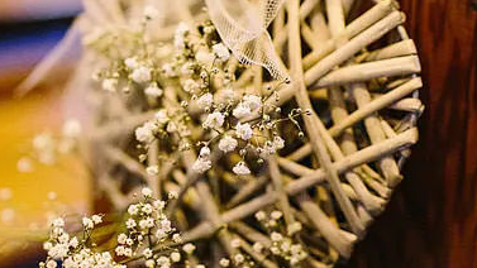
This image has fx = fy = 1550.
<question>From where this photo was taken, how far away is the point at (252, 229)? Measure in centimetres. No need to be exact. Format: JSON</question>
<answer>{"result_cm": 94}</answer>
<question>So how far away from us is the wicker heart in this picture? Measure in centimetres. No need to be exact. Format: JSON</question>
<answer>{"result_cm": 90}</answer>
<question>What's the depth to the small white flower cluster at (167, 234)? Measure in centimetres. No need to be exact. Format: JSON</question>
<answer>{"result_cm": 95}</answer>
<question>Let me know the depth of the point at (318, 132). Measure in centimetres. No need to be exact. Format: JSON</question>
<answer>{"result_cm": 90}</answer>
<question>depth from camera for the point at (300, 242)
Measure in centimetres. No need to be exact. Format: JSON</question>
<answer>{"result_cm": 93}</answer>
